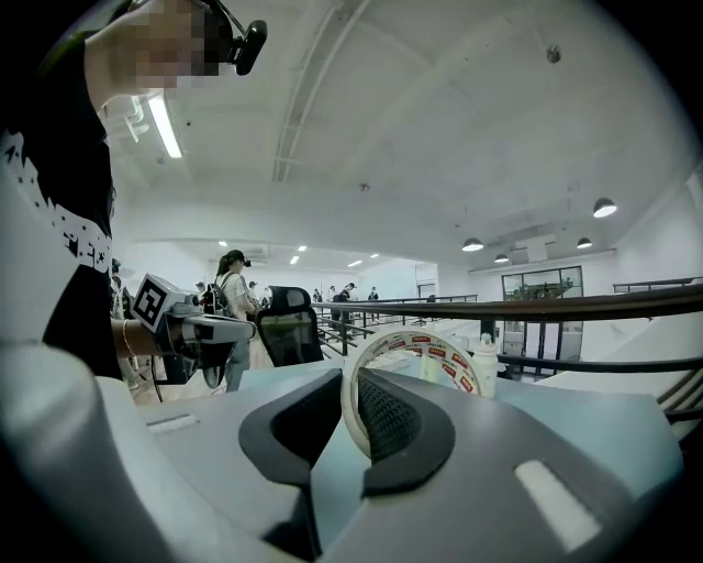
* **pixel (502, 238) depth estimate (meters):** 5.15
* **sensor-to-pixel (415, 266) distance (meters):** 6.37
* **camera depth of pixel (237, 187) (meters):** 2.71
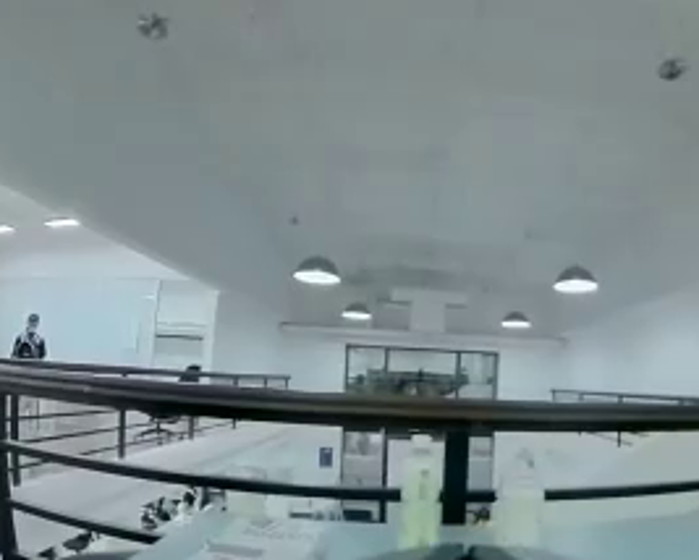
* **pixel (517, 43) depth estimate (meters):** 2.90
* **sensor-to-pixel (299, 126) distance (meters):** 4.40
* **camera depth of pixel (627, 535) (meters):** 0.61
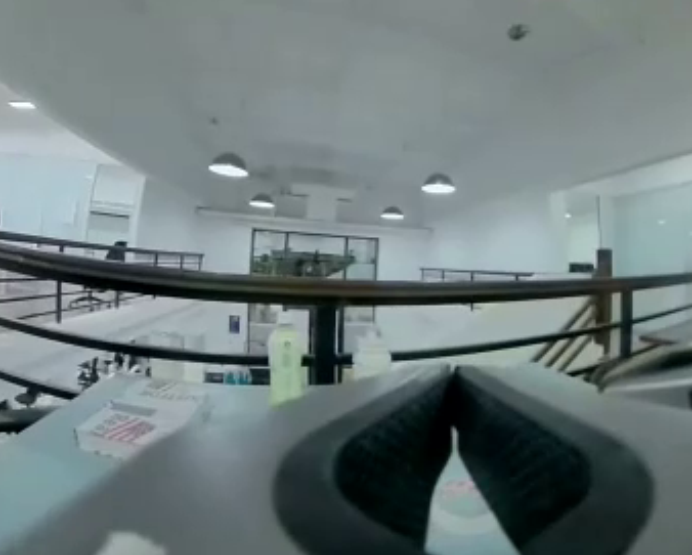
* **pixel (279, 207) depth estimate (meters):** 7.83
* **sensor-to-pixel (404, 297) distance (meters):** 0.94
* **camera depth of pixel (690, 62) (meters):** 1.29
